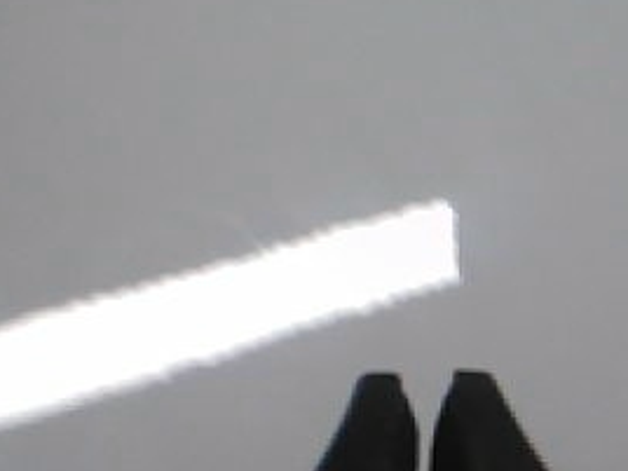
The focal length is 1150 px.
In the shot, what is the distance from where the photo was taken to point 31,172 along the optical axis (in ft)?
1.468

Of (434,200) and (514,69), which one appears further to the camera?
(514,69)

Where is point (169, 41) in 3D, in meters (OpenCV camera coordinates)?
(-0.062, -0.084, 0.503)

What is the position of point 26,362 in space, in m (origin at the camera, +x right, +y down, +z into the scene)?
(-0.095, 0.041, 0.403)

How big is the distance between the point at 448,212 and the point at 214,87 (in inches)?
4.43

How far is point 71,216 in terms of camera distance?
0.440 metres

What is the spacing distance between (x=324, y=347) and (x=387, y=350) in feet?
0.079

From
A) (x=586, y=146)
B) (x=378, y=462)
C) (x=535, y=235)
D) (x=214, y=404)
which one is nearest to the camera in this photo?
(x=378, y=462)

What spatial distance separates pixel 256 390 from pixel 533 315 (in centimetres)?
11.7

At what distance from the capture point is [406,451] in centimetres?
9.9

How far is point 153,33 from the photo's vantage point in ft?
1.650

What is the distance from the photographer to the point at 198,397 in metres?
0.409

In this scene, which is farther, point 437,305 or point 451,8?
point 451,8

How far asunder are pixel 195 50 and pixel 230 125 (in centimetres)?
4.4

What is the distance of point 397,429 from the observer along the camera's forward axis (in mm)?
101

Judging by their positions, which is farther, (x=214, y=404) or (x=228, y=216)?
(x=228, y=216)

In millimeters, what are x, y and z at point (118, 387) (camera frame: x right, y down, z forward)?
(-65, 50, 404)

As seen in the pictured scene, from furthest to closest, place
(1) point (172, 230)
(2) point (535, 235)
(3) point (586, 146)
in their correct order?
(3) point (586, 146) → (2) point (535, 235) → (1) point (172, 230)

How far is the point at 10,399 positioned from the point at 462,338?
0.537ft

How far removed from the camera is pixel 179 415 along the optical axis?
0.403 metres

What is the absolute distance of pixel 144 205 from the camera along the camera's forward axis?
0.450 meters

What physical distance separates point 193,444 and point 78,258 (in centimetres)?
8.2

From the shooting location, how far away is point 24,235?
0.432 meters
